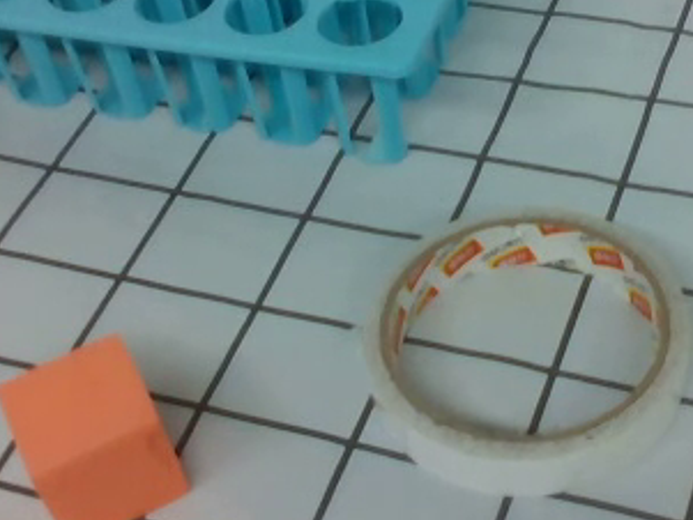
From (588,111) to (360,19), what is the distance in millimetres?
85

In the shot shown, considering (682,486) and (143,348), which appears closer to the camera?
(682,486)

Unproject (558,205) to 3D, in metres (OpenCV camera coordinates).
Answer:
(0.069, -0.018, 0.452)

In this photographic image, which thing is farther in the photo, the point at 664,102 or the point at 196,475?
the point at 664,102

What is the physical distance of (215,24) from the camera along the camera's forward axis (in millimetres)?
464

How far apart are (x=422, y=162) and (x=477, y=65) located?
52 millimetres

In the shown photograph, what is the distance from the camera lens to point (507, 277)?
0.434 m

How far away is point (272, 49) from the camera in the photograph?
1.478 ft

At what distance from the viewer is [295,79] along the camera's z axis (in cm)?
46.5

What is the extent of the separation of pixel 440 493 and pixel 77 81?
22.4cm

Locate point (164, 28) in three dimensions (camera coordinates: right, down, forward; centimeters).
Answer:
(-6.0, -7.7, 46.7)

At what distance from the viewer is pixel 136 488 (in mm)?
386

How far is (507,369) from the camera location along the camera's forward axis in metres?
0.411

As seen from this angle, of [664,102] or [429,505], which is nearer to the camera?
[429,505]

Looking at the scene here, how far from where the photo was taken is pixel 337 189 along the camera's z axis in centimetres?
46.9

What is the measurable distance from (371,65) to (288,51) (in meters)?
0.029

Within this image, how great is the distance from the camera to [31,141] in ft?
1.652

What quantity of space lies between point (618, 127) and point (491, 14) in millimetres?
77

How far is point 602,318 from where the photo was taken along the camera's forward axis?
41.9cm

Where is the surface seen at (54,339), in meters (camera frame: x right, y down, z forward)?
(-0.091, 0.025, 0.442)

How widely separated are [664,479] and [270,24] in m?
0.209
